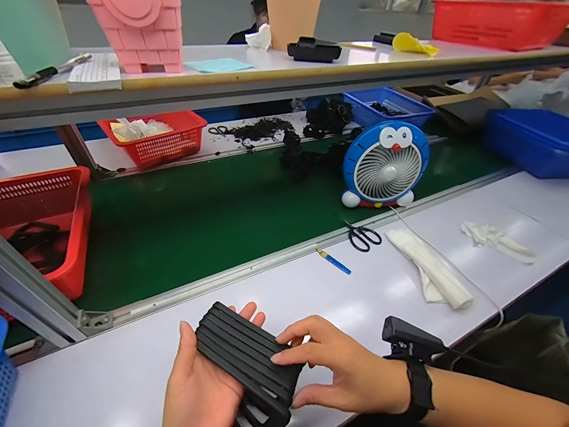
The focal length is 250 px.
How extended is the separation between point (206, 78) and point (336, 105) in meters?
0.880

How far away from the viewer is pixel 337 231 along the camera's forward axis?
676 mm

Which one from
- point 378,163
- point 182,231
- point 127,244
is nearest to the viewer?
point 378,163

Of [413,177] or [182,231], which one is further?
[182,231]

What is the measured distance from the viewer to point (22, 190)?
60.8 cm

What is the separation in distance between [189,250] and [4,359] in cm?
71.5

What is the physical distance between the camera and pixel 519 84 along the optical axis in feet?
5.974

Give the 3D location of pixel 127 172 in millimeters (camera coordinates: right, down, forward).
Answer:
(-534, -140, 837)

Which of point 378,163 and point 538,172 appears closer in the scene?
point 378,163

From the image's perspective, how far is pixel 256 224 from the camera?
1.122 m

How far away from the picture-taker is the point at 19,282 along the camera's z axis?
0.324 m

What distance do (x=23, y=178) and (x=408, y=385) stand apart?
0.872 m

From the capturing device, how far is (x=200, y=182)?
3.306 feet

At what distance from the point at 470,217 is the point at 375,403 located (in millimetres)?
896

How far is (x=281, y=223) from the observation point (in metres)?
1.123

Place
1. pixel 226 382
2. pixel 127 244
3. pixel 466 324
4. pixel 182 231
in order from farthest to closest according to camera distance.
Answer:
pixel 182 231, pixel 127 244, pixel 466 324, pixel 226 382

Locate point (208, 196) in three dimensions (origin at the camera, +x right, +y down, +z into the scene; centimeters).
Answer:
(-32.5, -7.1, 104.6)

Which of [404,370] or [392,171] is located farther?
[392,171]

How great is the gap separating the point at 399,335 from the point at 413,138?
0.531 m

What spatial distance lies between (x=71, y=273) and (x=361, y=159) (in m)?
0.691

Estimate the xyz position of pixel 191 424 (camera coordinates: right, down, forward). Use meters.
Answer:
(-0.093, 0.212, 0.246)

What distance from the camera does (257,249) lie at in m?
1.155

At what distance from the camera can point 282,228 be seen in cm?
113.7
